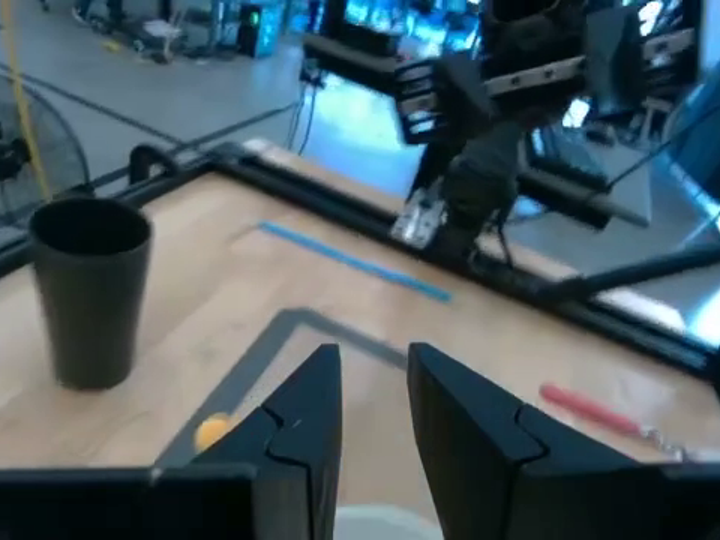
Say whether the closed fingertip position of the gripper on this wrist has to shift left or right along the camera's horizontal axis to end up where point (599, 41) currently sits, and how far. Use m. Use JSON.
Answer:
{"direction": "right", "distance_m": 0.129}

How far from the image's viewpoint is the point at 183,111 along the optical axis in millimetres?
3383

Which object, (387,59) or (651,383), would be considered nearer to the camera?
(651,383)

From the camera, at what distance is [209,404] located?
0.374 meters

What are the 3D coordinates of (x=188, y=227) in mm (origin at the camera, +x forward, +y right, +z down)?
(568, -206, -51)

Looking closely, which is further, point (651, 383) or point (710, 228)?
point (710, 228)

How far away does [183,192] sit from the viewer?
631mm

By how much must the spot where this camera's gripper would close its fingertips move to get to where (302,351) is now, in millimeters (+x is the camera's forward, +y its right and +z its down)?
(347, -58, 57)

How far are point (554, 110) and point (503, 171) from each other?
0.891ft

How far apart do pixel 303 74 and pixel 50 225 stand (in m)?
0.970

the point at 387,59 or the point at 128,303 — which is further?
the point at 387,59

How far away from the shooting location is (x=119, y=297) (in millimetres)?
309

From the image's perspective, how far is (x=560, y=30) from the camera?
1.015ft

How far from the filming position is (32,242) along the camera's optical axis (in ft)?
0.895

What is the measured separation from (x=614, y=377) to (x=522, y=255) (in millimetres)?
240

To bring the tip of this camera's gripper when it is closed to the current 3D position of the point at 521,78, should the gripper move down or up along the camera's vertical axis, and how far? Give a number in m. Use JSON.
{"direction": "up", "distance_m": 0.142}

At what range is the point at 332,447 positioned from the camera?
78 millimetres

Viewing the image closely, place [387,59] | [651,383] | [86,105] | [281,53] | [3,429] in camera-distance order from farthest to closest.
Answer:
[281,53] > [86,105] > [387,59] > [651,383] > [3,429]

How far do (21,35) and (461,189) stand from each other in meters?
4.674

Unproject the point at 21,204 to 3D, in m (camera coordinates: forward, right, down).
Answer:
(1.577, -1.160, -0.224)

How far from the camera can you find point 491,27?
321mm

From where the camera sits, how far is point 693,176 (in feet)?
15.167

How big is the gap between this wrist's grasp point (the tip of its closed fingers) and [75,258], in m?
0.238

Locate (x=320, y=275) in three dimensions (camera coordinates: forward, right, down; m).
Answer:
(0.568, -0.048, 0.006)

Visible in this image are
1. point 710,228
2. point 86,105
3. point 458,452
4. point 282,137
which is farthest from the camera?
point 710,228

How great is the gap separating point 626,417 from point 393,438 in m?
0.275

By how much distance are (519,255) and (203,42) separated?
4.857 m
